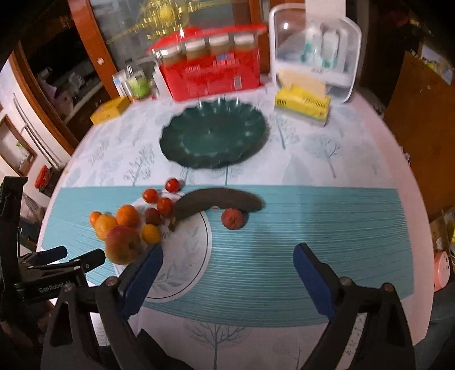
the yellow tissue pack at [294, 99] z-depth: 34 centimeters
gripper opening for the wrinkled red fruit at [231, 217]: 3 centimeters
camera depth of the green plate at [215, 134]: 38 centimeters
the green plate at [215, 134]–the yellow tissue pack at [294, 99] distance: 21 centimeters
